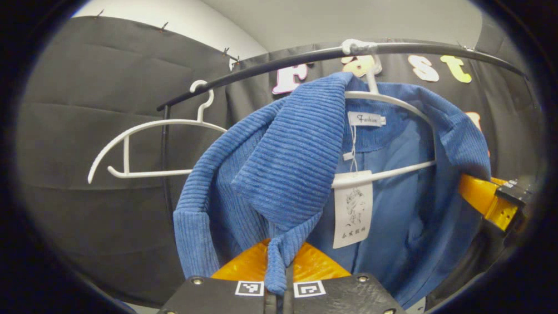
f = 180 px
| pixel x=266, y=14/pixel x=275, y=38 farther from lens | Pixel x=275, y=38 |
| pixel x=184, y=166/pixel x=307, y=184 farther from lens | Pixel x=184, y=166 |
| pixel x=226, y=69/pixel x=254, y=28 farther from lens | Pixel x=254, y=28 |
